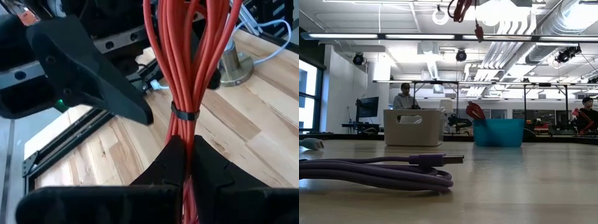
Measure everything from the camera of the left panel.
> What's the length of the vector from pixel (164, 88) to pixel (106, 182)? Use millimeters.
Roughly 281 mm in a straight line.
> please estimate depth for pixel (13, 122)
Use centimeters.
Roughly 304.6 cm.
